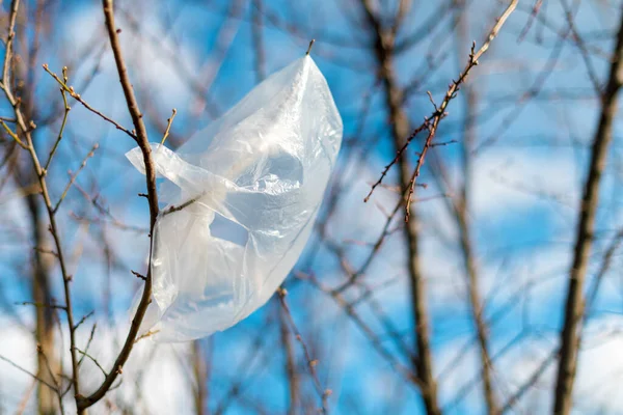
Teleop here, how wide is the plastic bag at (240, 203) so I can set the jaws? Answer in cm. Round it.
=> 25 cm
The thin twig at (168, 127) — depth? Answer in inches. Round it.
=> 33 in
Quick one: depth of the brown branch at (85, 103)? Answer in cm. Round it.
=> 82 cm
